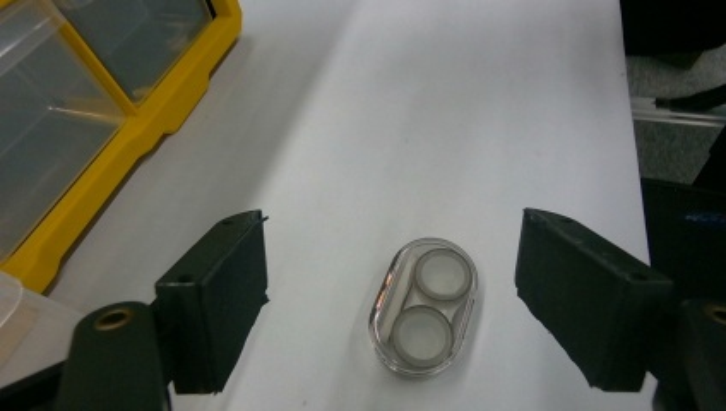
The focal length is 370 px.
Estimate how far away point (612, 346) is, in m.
0.07
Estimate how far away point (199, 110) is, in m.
0.28
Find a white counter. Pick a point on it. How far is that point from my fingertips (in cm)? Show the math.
Where the fingertips would meet: at (396, 227), depth ≈ 11.2 cm
White counter: at (480, 110), depth ≈ 24.9 cm
Ahead = object depth − fingertip depth = 24.9 − 11.2 = 13.7 cm
Right of the fingertips ≈ 6.9 cm
Down from the fingertips ≈ -7.0 cm
Straight-line distance = √(ahead² + right² + down²) = √(13.7² + 6.9² + (-7.0)²) = 16.9 cm
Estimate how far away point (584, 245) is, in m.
0.08
